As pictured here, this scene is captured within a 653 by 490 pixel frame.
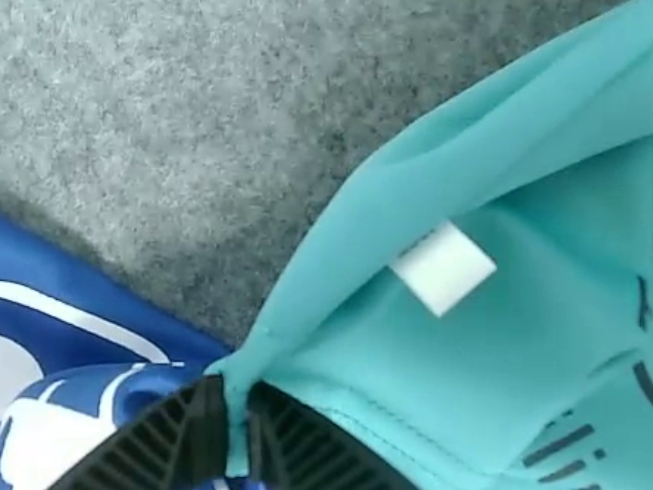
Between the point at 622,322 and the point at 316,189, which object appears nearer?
the point at 622,322

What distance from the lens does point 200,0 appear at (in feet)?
0.614

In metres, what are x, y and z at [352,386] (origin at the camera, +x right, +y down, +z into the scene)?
(0.006, 0.031, 0.147)

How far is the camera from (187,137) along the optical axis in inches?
7.43

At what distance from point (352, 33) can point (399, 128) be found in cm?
2.8

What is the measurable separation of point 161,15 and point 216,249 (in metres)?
0.068

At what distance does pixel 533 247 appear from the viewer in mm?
152

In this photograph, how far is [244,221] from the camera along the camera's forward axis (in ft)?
0.613

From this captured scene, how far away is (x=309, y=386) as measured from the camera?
0.145 m

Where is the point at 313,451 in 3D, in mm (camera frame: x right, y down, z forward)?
(-2, 33, 106)

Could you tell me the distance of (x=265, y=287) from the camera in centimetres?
18.7

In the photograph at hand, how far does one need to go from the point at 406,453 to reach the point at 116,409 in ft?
0.219

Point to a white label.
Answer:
(441, 267)

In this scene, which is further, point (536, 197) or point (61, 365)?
point (61, 365)

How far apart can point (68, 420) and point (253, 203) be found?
8.2 cm

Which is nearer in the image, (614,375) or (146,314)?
(614,375)

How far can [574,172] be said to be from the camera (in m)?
0.155

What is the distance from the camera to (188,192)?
189mm
